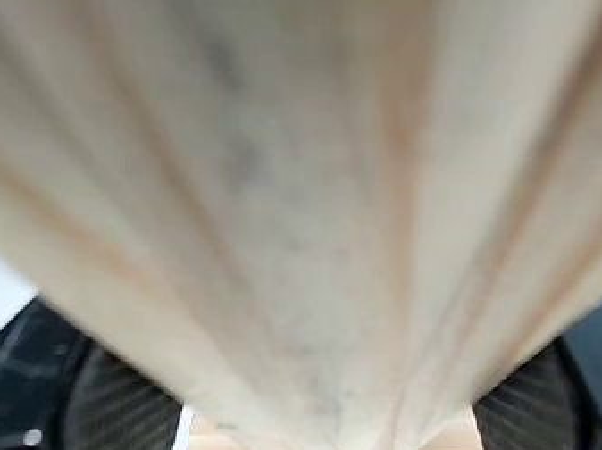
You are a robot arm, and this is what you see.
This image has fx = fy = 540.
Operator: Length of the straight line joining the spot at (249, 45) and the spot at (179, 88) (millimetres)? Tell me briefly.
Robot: Roughly 6 mm in a straight line.
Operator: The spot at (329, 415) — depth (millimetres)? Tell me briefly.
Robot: Close to 77 mm.
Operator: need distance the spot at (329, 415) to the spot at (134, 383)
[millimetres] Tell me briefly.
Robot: That's roughly 26 mm.
